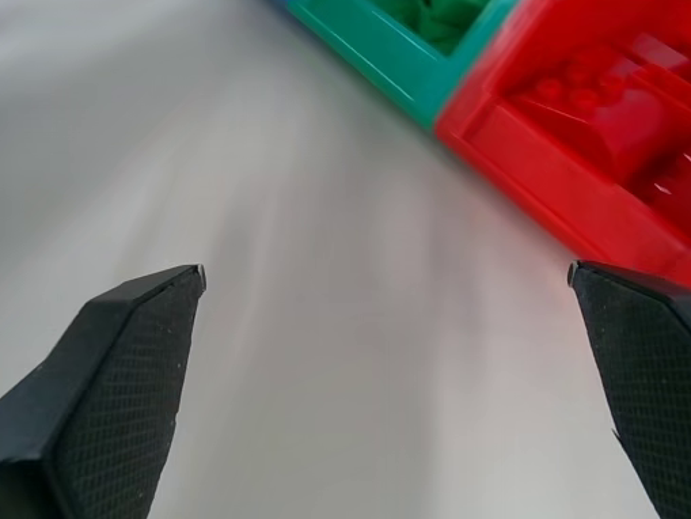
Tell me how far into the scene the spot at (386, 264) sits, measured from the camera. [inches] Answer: 8.7 in
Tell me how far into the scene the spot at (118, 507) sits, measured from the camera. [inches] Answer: 2.7 in
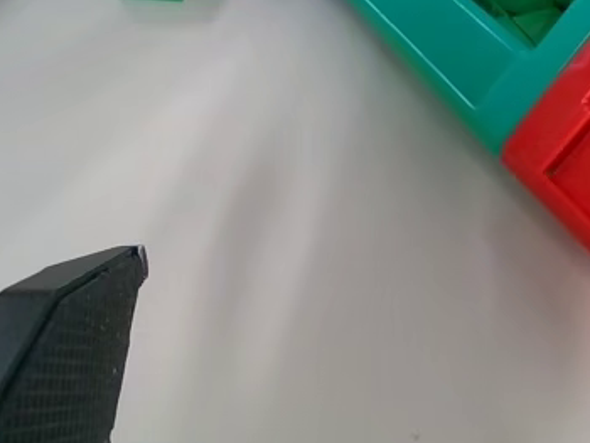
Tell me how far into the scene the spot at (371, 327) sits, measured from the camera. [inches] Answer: 7.5 in
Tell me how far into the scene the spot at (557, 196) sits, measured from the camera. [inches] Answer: 7.1 in
